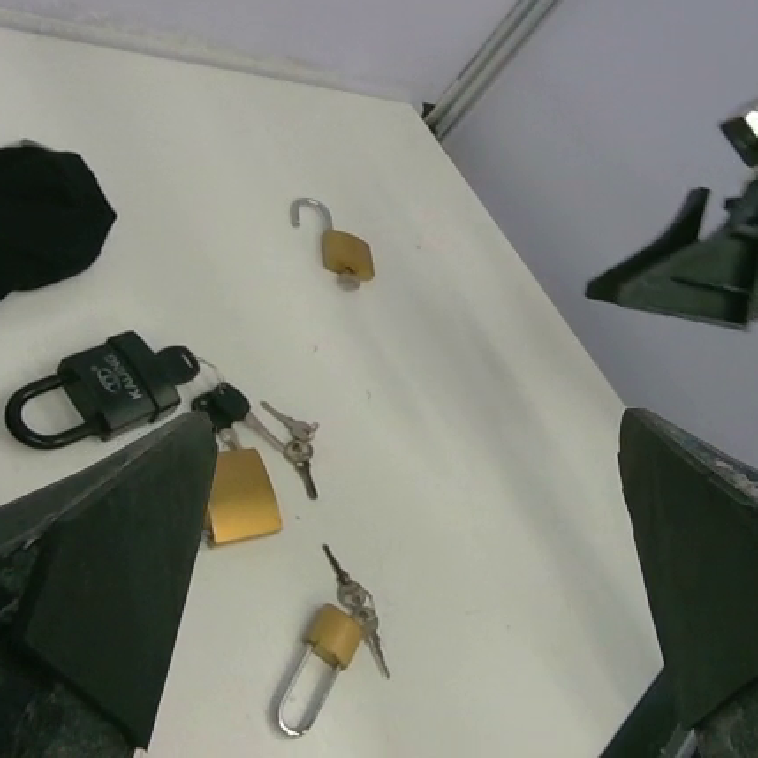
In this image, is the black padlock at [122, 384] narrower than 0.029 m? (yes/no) No.
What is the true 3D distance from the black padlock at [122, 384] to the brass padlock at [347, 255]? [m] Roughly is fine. 0.27 m.
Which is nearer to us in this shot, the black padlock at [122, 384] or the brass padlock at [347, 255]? The black padlock.
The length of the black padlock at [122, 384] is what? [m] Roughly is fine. 0.12 m.
